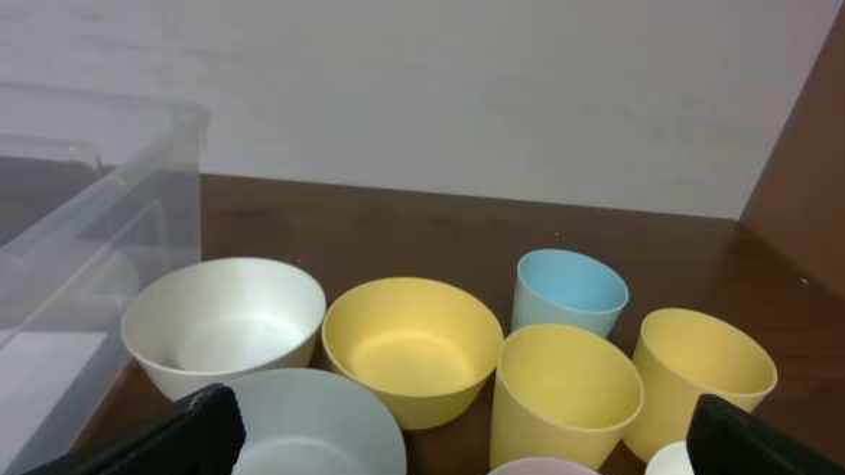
**Question:** how much left or right till im lined up with the container at column 97, row 150
(Unit: cm)
**Answer:** 27.7 to the left

**Question:** Does reaching the blue cup at column 572, row 290 mean moving the hand left or right?
**Answer:** right

**Question:** Does the yellow bowl at column 412, row 334 lie closer than 50cm to the tips of the claw? Reply YES or NO.
**Answer:** YES.

**Question:** Distance of the yellow cup at column 569, row 391 from the gripper fingertips? (Unit: cm) Leave out the unit.
**Answer:** 20.5

**Question:** tcp to the container at column 97, row 150 along the approach axis, how far
(Unit: cm) Leave out the unit.
**Answer:** 28.2

